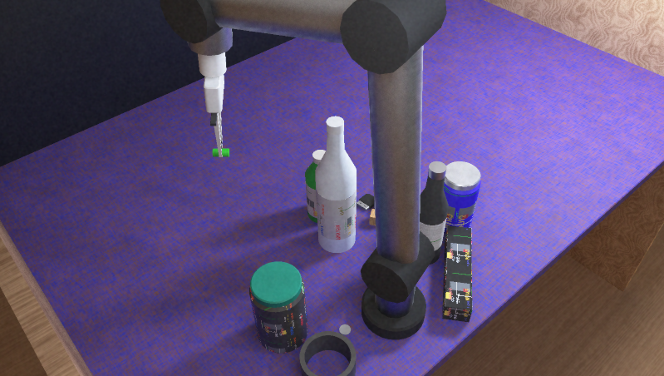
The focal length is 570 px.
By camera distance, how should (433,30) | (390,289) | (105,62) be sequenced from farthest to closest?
(105,62)
(390,289)
(433,30)

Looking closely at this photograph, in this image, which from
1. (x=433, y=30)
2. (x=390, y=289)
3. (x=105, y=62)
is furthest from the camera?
(x=105, y=62)

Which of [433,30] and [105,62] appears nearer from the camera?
[433,30]

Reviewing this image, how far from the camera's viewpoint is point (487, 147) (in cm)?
136.5

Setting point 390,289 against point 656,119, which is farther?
point 656,119

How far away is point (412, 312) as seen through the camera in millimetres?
996

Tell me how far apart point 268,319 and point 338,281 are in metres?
0.219

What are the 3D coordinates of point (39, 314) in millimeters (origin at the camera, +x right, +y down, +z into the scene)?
(-257, 111, 496)

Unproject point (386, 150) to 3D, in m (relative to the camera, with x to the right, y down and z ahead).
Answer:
(0.072, -0.049, 0.741)

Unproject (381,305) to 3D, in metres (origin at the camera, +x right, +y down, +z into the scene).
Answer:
(0.086, 0.203, 0.978)

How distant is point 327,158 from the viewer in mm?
998

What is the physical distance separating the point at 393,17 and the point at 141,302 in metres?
0.740

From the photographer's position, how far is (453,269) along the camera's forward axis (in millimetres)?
1057

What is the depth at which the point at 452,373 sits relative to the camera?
1.824 m

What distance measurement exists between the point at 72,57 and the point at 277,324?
841mm

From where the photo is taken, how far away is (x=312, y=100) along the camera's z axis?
1516 millimetres

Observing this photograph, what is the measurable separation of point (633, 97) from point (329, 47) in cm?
85.0

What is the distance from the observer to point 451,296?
1.013m

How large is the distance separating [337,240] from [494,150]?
48.9cm

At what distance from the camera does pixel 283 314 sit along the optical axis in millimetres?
894

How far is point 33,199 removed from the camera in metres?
1.263

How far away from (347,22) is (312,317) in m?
0.581
